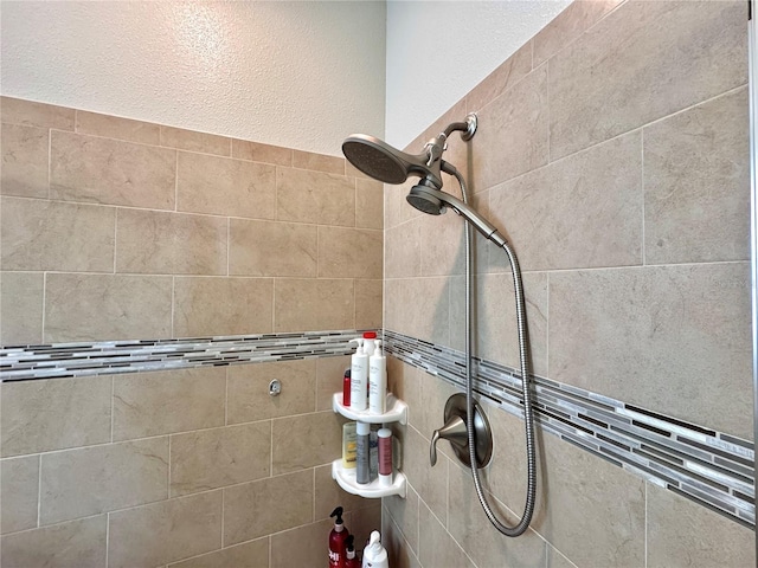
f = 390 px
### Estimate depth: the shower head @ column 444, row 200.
81.6 cm

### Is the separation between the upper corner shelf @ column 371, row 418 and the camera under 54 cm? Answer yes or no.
no

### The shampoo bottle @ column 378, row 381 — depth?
117.4 cm

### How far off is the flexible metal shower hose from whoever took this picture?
70.7 cm

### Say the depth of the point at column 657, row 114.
55.2 cm

